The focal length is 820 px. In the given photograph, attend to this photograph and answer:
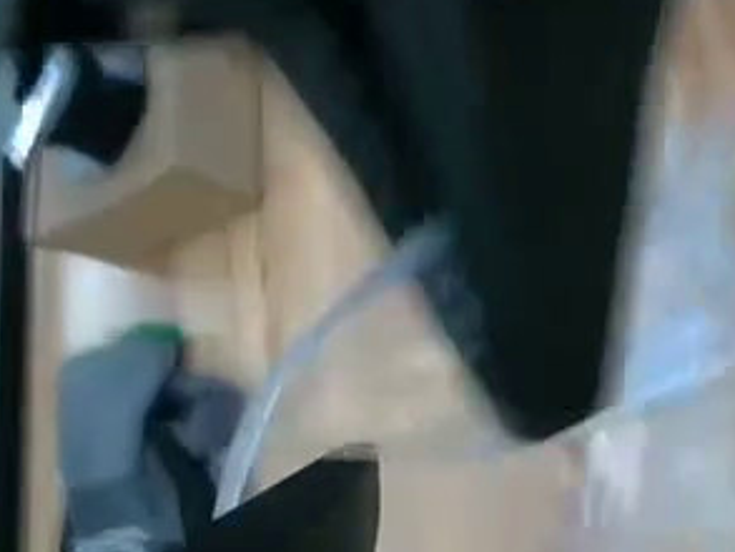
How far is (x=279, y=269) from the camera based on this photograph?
379mm

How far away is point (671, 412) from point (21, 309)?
0.39 m

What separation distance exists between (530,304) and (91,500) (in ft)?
1.15

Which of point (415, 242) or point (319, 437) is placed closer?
point (415, 242)

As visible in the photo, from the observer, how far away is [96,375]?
40.6 cm

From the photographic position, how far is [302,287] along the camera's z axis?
36.8cm

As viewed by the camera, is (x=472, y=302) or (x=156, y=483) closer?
(x=472, y=302)

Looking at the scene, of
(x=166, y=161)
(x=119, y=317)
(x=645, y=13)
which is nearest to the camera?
(x=645, y=13)

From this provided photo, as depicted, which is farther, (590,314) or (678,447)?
(678,447)

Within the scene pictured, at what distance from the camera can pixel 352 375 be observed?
1.099 feet

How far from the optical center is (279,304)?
0.37 meters

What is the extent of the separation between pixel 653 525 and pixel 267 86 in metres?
0.28

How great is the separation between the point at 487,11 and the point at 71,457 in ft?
1.23

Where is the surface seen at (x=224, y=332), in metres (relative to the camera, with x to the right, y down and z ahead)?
(-0.064, 0.027, 0.393)

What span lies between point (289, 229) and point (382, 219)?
11.21 inches

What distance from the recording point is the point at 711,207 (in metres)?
0.25

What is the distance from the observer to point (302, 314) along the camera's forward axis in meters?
0.36

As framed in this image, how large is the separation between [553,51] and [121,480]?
34.6cm

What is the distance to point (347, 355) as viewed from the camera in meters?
0.34

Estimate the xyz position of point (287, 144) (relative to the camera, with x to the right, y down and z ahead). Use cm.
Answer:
(-3.5, -6.1, 39.8)

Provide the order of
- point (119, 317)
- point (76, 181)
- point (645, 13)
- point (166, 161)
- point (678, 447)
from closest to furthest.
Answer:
point (645, 13)
point (678, 447)
point (166, 161)
point (76, 181)
point (119, 317)

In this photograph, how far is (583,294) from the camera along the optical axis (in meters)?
0.09

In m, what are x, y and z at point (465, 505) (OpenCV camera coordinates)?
(0.035, 0.082, 0.285)
